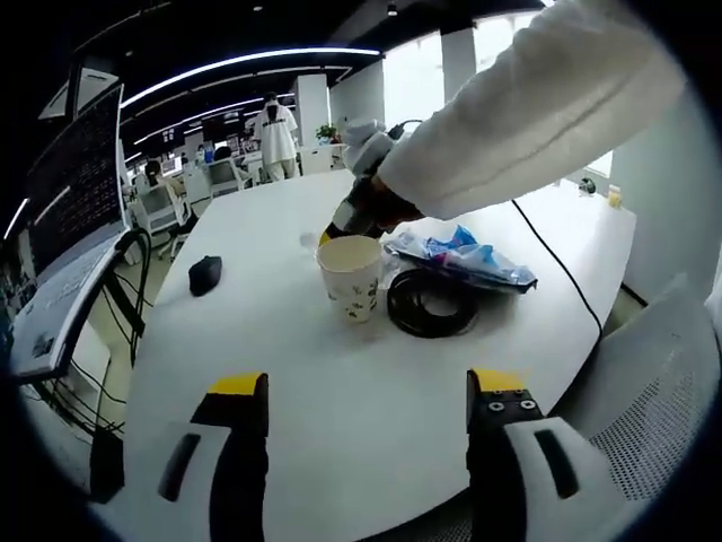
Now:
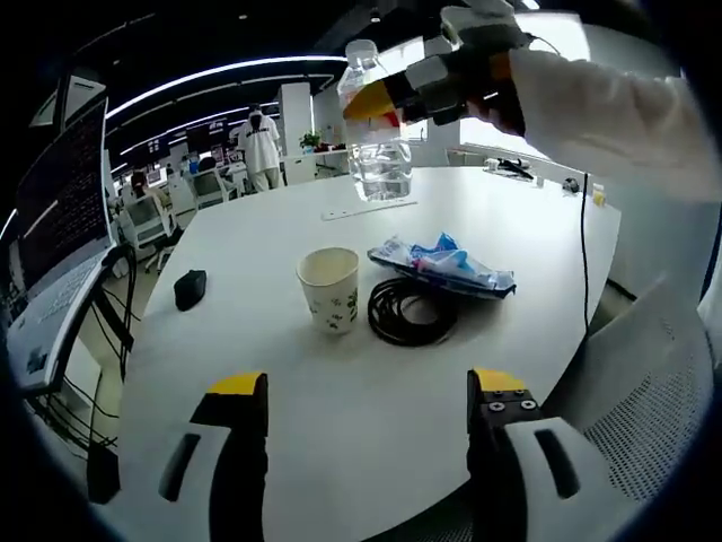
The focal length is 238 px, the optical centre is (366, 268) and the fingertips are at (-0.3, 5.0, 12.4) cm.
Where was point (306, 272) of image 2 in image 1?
[326, 259]
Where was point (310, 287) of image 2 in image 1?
[330, 273]
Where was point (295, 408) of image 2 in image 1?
[308, 398]
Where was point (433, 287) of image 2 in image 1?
[454, 280]
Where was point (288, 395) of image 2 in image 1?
[298, 385]
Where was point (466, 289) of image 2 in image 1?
[488, 283]
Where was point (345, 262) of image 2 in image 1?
[367, 250]
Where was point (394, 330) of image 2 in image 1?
[414, 321]
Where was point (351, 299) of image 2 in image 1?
[372, 288]
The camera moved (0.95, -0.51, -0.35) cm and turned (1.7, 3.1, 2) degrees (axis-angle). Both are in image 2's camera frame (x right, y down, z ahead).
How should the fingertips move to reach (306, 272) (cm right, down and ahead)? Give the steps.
Same point in image 1: (326, 259)
Lens distortion: small
Corrected for the turn = (326, 259) rotated by (-1.7, -3.1, -2) degrees = (312, 268)
Parallax in x = 312 - 306 = 6 px, too small to triangulate
Depth ≈ 25.5 cm
Right of the camera ≈ -6.6 cm
Down from the camera ≈ 0.4 cm
From the fingertips = (right, down, depth) - fingertips = (-6.6, 0.4, 25.5) - (-0.3, 5.0, 12.4) = (-6.3, -4.6, 13.1) cm
Would the fingertips close on that exact spot? no
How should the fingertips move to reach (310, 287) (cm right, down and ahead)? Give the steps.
Same point in image 1: (330, 273)
Lens distortion: small
Corrected for the turn = (330, 273) rotated by (-1.7, -3.1, -2) degrees = (317, 282)
Parallax in x = 317 - 310 = 7 px, too small to triangulate
Depth ≈ 22.2 cm
Right of the camera ≈ -5.4 cm
Down from the camera ≈ 1.8 cm
From the fingertips = (right, down, depth) - fingertips = (-5.4, 1.8, 22.2) - (-0.3, 5.0, 12.4) = (-5.1, -3.2, 9.8) cm
Would the fingertips close on that exact spot? no
